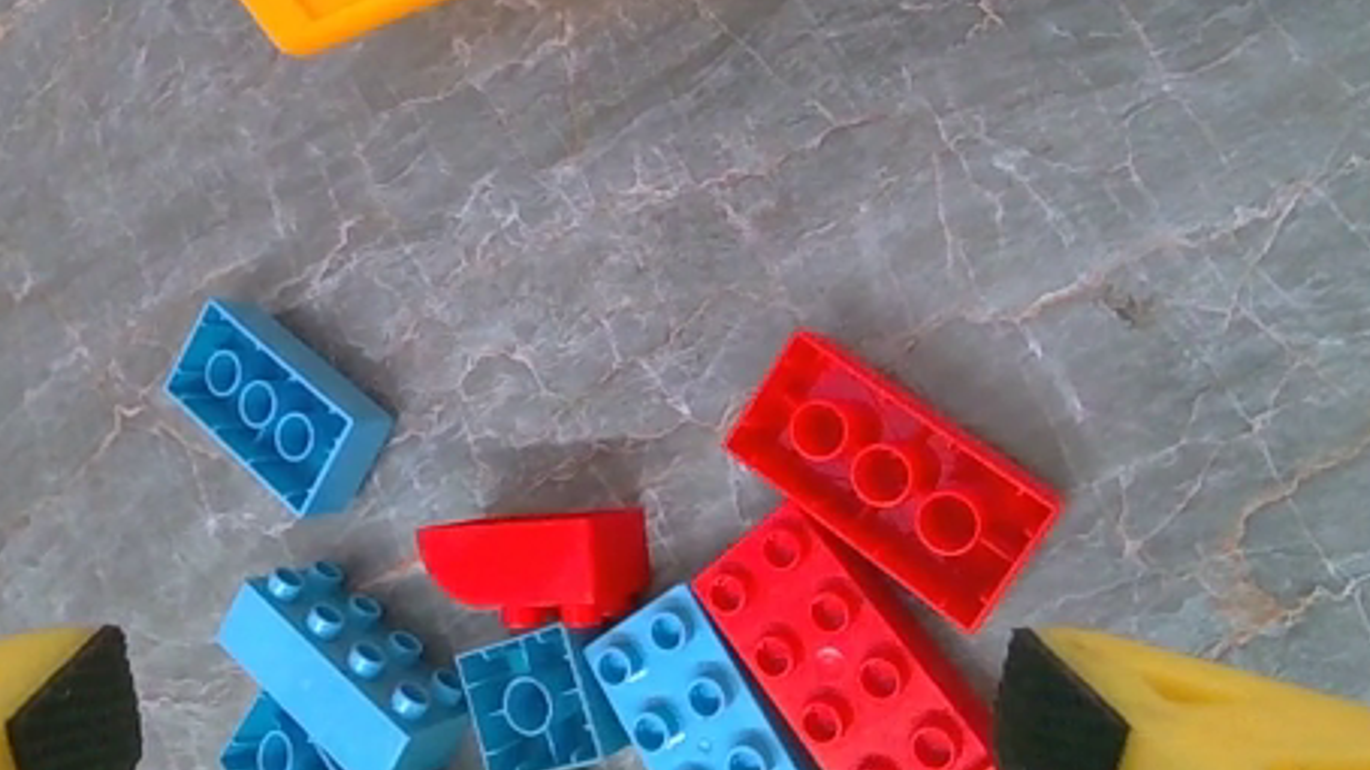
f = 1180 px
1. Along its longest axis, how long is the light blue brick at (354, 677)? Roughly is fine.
67 millimetres
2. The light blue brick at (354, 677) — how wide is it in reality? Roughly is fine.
32 millimetres
